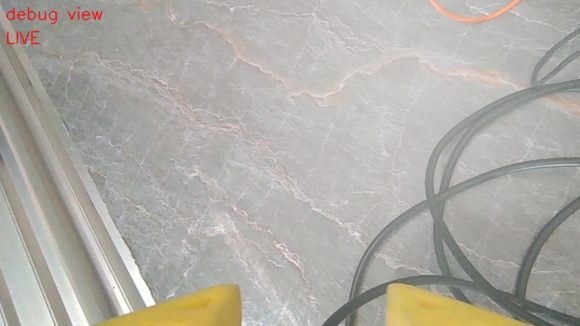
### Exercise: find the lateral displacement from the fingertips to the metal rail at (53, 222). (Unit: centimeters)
14.9 to the left

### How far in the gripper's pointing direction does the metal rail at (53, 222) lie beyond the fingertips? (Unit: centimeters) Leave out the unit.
10.8

